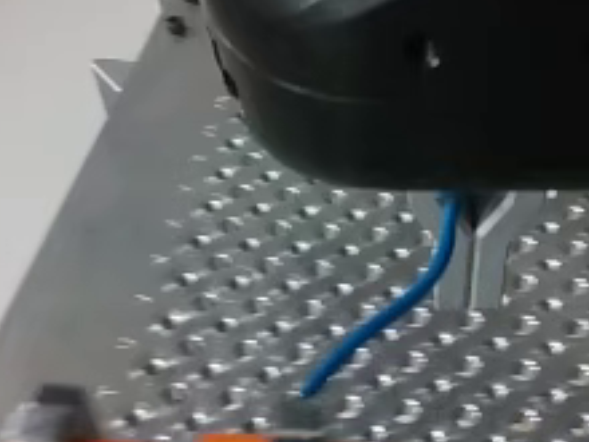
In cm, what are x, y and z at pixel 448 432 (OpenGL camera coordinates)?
(5.2, -7.2, -27.1)

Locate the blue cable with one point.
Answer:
(386, 314)

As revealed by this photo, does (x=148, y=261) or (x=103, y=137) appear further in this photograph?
(x=103, y=137)

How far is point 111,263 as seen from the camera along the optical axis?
33.8 cm

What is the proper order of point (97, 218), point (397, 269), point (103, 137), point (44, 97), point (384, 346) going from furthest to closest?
1. point (44, 97)
2. point (103, 137)
3. point (97, 218)
4. point (397, 269)
5. point (384, 346)

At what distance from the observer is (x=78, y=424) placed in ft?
0.316

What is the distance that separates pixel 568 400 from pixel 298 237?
0.416 ft

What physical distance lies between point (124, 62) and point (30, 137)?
66 millimetres

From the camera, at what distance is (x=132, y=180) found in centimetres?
36.8

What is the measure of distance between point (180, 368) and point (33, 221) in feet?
0.398

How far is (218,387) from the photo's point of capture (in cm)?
29.5

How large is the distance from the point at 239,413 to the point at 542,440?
0.104m

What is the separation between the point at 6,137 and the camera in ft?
1.402

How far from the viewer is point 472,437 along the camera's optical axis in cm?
26.8

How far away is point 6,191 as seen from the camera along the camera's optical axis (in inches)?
15.68

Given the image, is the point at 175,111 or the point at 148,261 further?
the point at 175,111

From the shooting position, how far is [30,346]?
31.5 cm

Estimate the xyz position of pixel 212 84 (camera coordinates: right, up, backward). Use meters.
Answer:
(-0.039, 0.067, -0.409)
